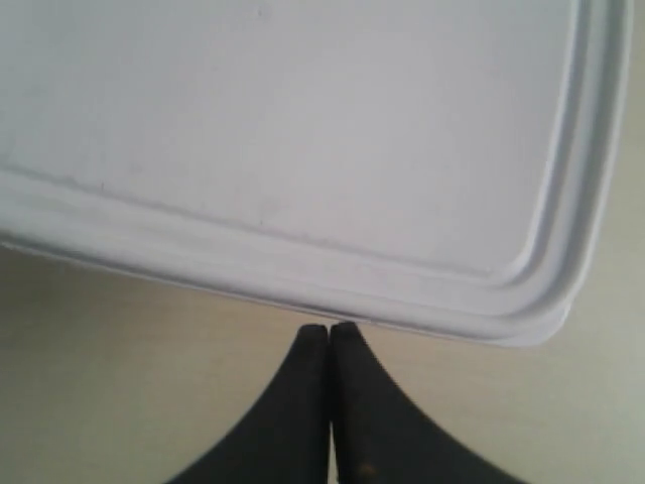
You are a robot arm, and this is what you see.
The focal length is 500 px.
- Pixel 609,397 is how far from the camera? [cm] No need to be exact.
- 18 centimeters.
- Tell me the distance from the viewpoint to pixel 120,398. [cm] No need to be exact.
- 16 centimeters.
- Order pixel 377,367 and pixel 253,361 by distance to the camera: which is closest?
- Pixel 377,367.
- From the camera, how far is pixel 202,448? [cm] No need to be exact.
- 16 centimeters.
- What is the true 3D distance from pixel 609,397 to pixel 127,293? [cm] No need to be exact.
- 18 centimeters.
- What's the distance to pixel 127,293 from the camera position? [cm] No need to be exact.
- 17 centimeters.
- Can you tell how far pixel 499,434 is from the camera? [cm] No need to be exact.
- 18 centimeters.
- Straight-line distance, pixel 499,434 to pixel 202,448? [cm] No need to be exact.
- 10 centimeters.
